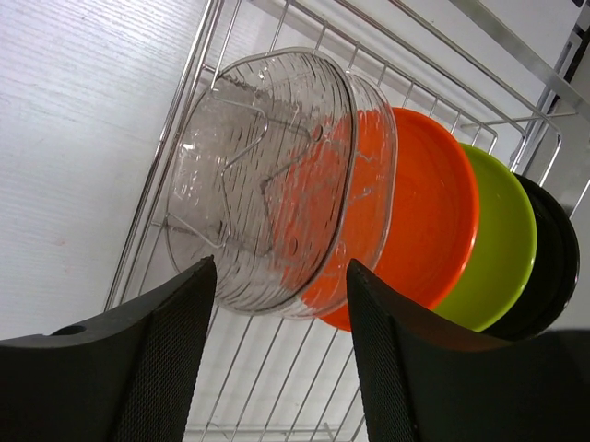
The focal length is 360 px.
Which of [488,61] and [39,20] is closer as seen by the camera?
[39,20]

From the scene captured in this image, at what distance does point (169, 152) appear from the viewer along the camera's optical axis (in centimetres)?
25.7

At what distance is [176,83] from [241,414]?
30.7cm

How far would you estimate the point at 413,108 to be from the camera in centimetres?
32.5

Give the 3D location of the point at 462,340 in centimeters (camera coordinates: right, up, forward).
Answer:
(3.2, -2.2, 6.8)

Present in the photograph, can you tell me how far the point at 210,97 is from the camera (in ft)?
0.79

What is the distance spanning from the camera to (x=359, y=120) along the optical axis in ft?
0.59

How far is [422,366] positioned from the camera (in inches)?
2.38

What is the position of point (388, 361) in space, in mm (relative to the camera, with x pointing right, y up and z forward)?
(21, -31, 82)

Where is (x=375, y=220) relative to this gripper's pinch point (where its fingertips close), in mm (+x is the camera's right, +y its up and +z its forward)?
(45, 19, 26)

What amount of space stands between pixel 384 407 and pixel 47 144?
24.8 cm

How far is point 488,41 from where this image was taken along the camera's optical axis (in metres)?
0.33

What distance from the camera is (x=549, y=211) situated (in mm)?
263

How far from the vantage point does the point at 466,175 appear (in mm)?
198

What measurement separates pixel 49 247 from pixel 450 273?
0.26 meters

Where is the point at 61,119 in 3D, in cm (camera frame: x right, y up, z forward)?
(-14.8, 6.8, 22.6)

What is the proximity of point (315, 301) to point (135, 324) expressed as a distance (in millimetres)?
115

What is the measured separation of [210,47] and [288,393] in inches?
12.88

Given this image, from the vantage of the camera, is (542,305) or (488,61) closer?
(542,305)

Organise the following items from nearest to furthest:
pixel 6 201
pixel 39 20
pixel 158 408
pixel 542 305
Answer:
1. pixel 158 408
2. pixel 39 20
3. pixel 6 201
4. pixel 542 305

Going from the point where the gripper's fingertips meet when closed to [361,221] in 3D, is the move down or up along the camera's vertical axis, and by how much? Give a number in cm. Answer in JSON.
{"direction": "up", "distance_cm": 1.9}

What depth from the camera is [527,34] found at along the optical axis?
1.158 feet

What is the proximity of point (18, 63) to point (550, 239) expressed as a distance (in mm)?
368

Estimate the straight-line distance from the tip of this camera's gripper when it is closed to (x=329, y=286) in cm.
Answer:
4.1

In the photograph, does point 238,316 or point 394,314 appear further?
point 238,316

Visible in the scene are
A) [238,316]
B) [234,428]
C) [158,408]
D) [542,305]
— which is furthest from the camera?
[234,428]

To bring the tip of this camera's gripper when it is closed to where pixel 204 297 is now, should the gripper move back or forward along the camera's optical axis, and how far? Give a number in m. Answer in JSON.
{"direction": "back", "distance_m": 0.021}
